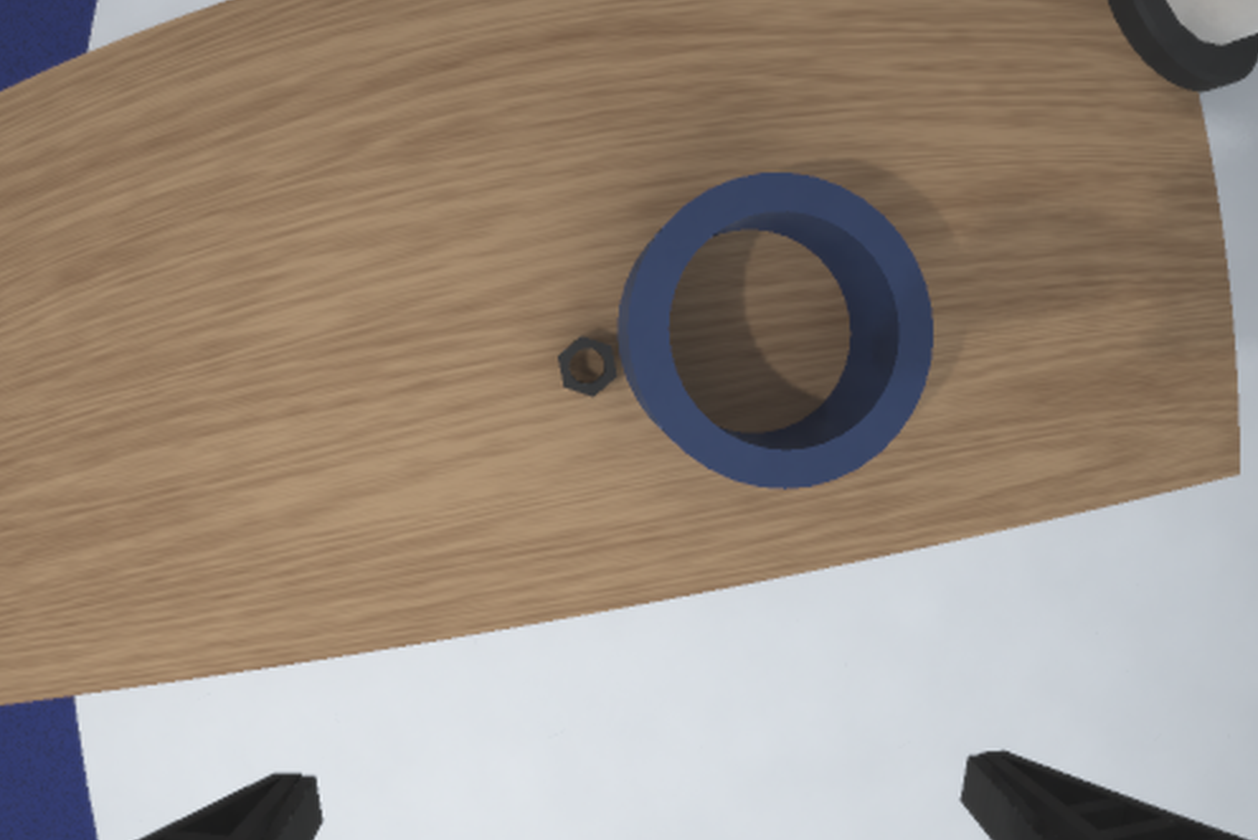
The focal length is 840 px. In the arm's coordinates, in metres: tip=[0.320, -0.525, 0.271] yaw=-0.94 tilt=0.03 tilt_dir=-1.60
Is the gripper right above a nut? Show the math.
Nut: at (602, 379)
Where the gripper would land: (589, 491)
Error right in the picture ≈ 0.004 m
Error up in the picture ≈ 0.041 m
Picture right, in the arm's axes = (cos(yaw), sin(yaw)) = (cos(-0.94), sin(-0.94)) = (0.590, -0.808)
Picture up, in the arm's axes = (-sin(yaw), cos(yaw)) = (0.808, 0.590)
Move = error right × picture right + error up × picture up = 0.004 × (0.590, -0.808) + 0.041 × (0.808, 0.590) = (0.035, 0.021) m
New position = tip + move = (0.320, -0.525) + (0.035, 0.021) = (0.355, -0.504) m
Length of the move = √(0.035² + 0.021²) = 0.041 m
Lined up (within 0.02 m)? 0.041 ≥ 0.02, so no
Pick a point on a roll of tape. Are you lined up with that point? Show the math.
Roll of tape: at (873, 310)
Where the gripper would land: (589, 491)
Error right in the picture ≈ 0.098 m
Error up in the picture ≈ 0.067 m
Picture right, in the arm's axes = (cos(yaw), sin(yaw)) = (cos(-0.94), sin(-0.94)) = (0.590, -0.808)
Picture up, in the arm's axes = (-sin(yaw), cos(yaw)) = (0.808, 0.590)
Move = error right × picture right + error up × picture up = 0.098 × (0.590, -0.808) + 0.067 × (0.808, 0.590) = (0.112, -0.040) m
New position = tip + move = (0.320, -0.525) + (0.112, -0.040) = (0.432, -0.565) m
Length of the move = √(0.112² + (-0.040)²) = 0.119 m
Lined up (within 0.02 m)? 0.119 ≥ 0.02, so no
